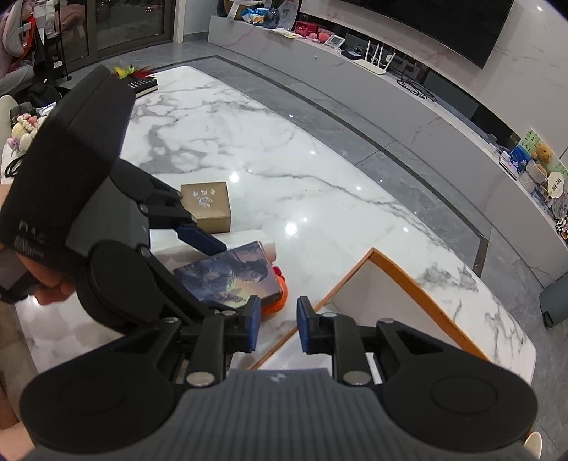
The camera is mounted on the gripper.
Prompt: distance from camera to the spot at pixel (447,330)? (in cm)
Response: 18.8cm

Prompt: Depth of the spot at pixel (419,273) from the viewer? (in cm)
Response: 35.2cm

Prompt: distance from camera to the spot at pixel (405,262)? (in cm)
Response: 35.8cm

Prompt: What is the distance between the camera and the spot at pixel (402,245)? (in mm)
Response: 377mm

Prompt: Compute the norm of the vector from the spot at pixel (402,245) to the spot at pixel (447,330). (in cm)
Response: 20.5cm

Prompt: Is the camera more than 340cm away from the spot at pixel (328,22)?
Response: No

